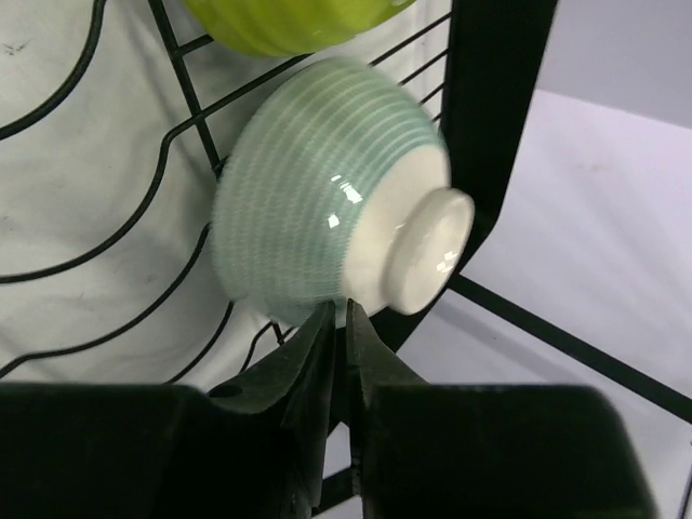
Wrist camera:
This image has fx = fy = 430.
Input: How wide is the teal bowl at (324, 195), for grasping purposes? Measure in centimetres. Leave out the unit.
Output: 9
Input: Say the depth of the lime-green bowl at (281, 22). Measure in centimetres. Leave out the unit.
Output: 10
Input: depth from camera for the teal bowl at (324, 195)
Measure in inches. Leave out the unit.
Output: 5
